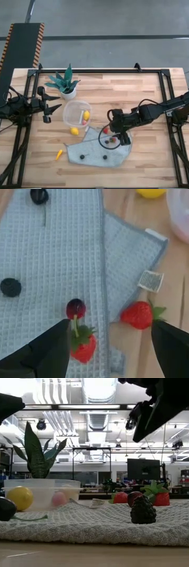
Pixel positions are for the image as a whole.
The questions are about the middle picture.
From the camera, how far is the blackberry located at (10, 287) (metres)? approx. 0.217 metres
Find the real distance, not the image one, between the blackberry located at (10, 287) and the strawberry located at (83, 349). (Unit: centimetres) approx. 11.0 centimetres
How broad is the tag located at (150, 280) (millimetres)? approx. 27 millimetres
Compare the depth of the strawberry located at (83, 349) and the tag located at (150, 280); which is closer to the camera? the strawberry
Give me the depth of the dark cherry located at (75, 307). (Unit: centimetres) approx. 20.7 centimetres
